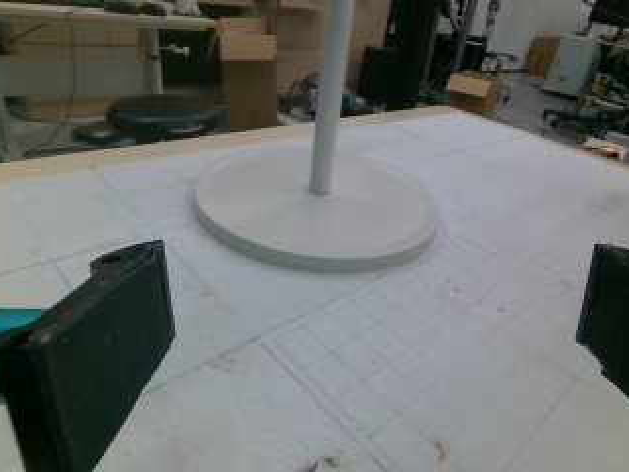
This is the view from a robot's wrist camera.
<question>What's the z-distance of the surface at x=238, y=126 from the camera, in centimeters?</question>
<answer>242.6 centimeters</answer>
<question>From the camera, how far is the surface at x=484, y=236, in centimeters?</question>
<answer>35.7 centimeters</answer>
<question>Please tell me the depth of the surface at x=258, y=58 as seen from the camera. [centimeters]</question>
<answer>213.1 centimeters</answer>
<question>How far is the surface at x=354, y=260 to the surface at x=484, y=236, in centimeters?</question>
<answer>13.7 centimeters</answer>
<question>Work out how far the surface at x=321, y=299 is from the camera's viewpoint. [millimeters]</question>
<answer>264 millimeters</answer>
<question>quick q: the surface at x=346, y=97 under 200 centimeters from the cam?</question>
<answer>No</answer>
